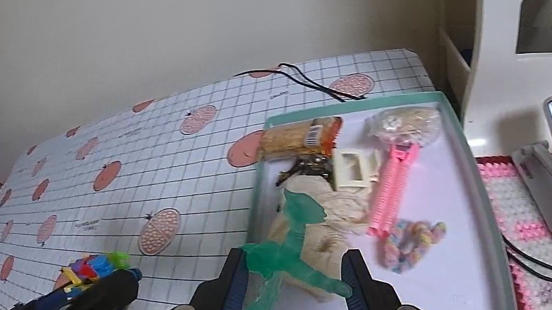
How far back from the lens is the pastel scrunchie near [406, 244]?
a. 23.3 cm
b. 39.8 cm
a. 23.3 cm
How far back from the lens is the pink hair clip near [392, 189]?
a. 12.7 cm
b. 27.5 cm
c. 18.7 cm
b. 27.5 cm
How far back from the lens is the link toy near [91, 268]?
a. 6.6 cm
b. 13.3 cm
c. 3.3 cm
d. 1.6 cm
b. 13.3 cm
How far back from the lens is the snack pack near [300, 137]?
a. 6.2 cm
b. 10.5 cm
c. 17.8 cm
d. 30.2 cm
d. 30.2 cm
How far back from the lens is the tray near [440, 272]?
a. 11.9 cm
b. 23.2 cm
b. 23.2 cm
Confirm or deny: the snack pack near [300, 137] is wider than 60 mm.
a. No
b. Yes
a. No
